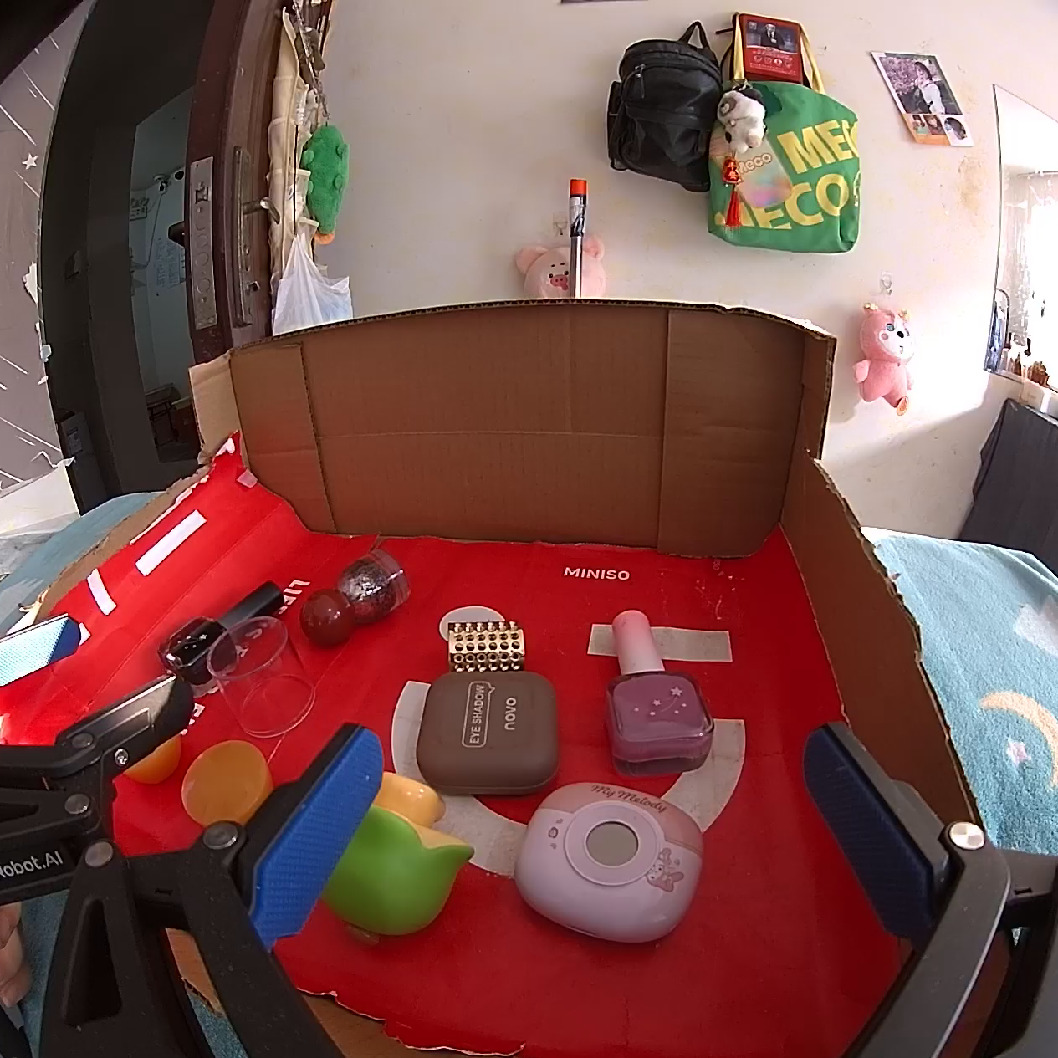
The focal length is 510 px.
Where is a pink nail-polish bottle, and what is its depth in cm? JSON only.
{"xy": [656, 707], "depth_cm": 17.1}
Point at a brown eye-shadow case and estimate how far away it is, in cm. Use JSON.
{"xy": [488, 732], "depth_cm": 16.1}
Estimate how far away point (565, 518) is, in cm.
28.4
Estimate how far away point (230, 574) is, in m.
0.25
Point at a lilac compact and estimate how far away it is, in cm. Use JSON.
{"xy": [610, 862], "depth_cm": 11.8}
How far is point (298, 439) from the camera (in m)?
0.28
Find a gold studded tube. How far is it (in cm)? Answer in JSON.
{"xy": [488, 646], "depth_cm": 19.3}
